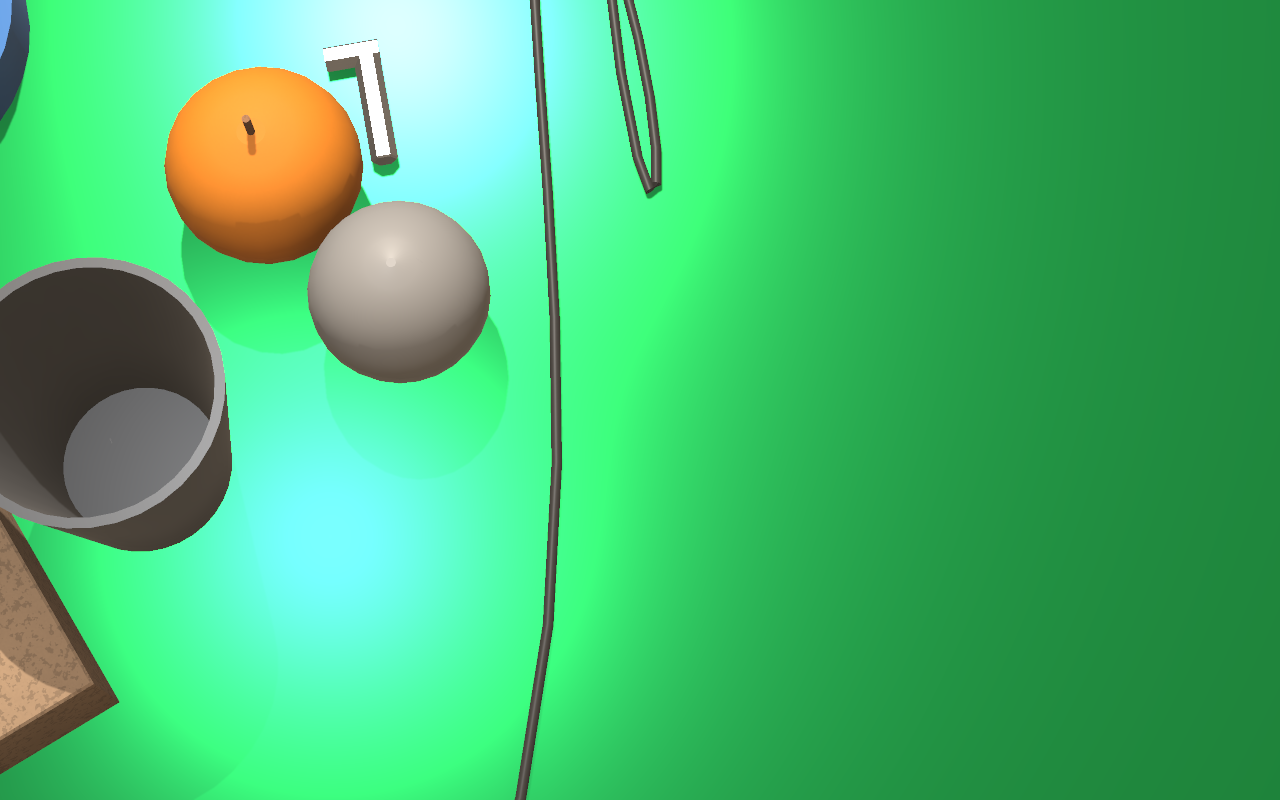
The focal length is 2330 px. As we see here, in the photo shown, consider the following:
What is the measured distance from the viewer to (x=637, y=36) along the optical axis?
777mm

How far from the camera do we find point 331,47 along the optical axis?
2.530 feet

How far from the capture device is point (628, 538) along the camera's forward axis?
28.91 inches

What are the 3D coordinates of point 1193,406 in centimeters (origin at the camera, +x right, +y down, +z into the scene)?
(17.8, 0.2, 74.8)

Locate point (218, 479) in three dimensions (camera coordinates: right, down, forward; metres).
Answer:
(-0.127, 0.024, 0.701)

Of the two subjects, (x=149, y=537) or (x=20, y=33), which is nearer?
(x=149, y=537)

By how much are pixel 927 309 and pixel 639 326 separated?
3.69 inches

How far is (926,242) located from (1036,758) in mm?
171

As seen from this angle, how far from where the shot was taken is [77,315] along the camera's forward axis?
69.0 cm

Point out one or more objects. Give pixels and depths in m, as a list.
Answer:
- hex key [369, 94]: 0.766 m

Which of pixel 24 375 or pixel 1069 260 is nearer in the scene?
pixel 24 375

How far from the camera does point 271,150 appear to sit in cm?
70.8

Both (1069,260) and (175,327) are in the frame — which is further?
(1069,260)

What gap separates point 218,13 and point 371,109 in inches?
2.59

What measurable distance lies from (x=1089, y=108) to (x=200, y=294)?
0.30 metres

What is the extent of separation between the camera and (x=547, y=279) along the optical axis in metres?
0.76

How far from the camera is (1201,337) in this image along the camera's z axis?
2.475ft

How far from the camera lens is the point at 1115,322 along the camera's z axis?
2.478ft
